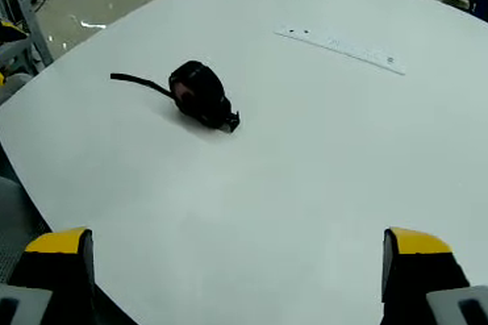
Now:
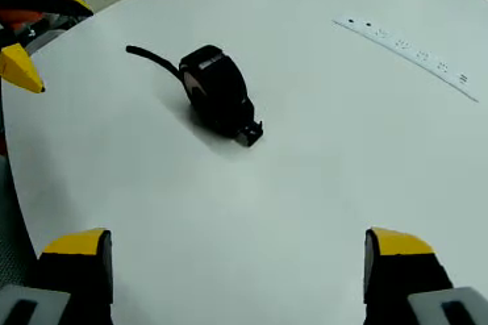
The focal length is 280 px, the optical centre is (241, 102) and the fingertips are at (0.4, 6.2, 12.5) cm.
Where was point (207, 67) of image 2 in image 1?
[193, 76]
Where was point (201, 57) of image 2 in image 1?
[188, 69]
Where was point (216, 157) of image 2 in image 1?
[205, 146]
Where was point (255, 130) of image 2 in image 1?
[234, 119]
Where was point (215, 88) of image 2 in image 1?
[201, 91]
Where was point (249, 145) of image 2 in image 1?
[231, 131]
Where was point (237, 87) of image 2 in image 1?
[217, 89]
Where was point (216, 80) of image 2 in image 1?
[200, 86]
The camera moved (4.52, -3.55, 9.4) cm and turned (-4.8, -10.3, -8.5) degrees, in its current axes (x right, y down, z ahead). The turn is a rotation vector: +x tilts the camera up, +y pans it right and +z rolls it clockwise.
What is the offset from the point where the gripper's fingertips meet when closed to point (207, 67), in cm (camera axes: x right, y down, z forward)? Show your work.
Match in image 1: (193, 76)
Lens distortion: small
Corrected for the turn = (193, 76) rotated by (4.8, 10.3, 8.5) degrees = (249, 50)
Parallax in x = 249 - 207 = 42 px
Pixels from centre = 249 - 241 = 8 px
Depth = (focal length * move right - pixels from centre * move ahead) / parallax = (280 * 4.52 - 8 * 9.4) / 42 = (1265.6 - 75.2) / 42 = 1190.4 / 42 = 28.3 cm
Right of the camera = (x - centre x) * depth / focal length = (207 - 241) * 28.3 / 280 = -3.4 cm
Down from the camera = (y - centre y) * depth / focal length = (67 - 102) * 28.3 / 280 = -3.5 cm
From the fingertips = (right, down, depth) - fingertips = (-3.4, -3.5, 28.3) - (0.4, 6.2, 12.5) = (-3.8, -9.7, 15.8) cm
Between the fingers? no
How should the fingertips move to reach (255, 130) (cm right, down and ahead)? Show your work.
Match in image 1: (234, 119)
Lens distortion: small
Corrected for the turn = (234, 119) rotated by (4.8, 10.3, 8.5) degrees = (284, 98)
Parallax in y = 98 - 130 = -32 px
Pixels from centre = 98 - 102 = -4 px
Depth = (focal length * move down - pixels from centre * move ahead) / parallax = (280 * (-3.55) - (-4) * 9.4) / (-32) = (-994 - (-37.6)) / (-32) = -956.4 / (-32) = 29.9 cm
Right of the camera = (x - centre x) * depth / focal length = (255 - 241) * 29.9 / 280 = 1.5 cm
Down from the camera = (y - centre y) * depth / focal length = (130 - 102) * 29.9 / 280 = 3.0 cm
From the fingertips = (right, down, depth) - fingertips = (1.5, 3.0, 29.9) - (0.4, 6.2, 12.5) = (1.1, -3.2, 17.4) cm
Between the fingers? no
